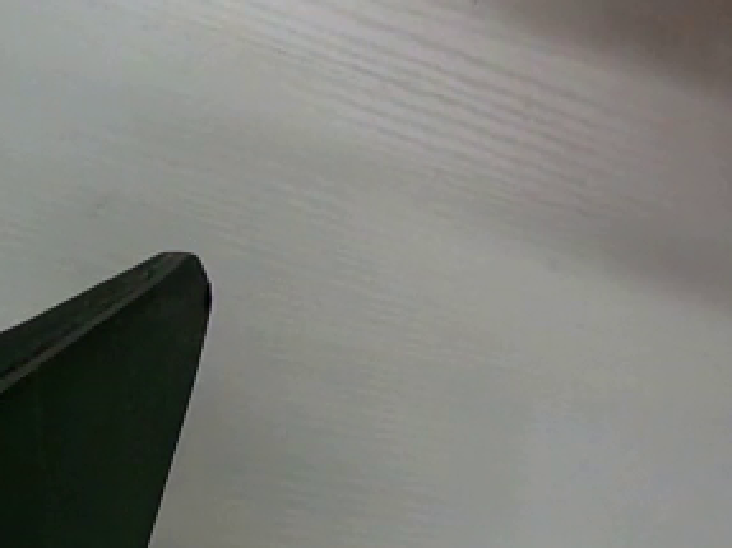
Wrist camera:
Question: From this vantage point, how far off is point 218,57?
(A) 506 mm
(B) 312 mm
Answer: B

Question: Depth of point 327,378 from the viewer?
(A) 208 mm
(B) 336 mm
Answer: B

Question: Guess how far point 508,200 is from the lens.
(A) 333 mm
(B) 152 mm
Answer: A

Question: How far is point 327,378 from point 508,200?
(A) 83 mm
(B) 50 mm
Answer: A

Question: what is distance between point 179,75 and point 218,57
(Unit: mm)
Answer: 13 mm.

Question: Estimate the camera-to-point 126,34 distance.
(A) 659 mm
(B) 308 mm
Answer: B

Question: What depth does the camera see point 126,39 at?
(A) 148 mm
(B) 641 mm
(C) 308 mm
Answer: C

